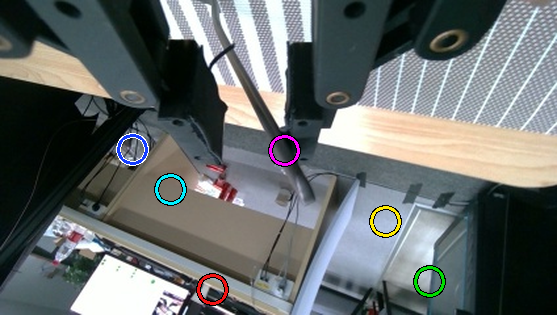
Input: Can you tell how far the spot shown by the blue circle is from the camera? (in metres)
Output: approx. 2.16m
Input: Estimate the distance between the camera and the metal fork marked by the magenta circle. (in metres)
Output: approx. 0.09m
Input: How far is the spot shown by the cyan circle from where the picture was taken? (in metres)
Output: approx. 1.69m
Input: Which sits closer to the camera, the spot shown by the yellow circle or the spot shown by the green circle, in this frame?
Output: the spot shown by the yellow circle
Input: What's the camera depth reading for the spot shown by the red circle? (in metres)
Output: approx. 1.57m
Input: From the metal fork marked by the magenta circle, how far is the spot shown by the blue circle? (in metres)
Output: approx. 2.35m
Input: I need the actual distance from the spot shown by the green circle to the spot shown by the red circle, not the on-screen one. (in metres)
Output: approx. 1.75m
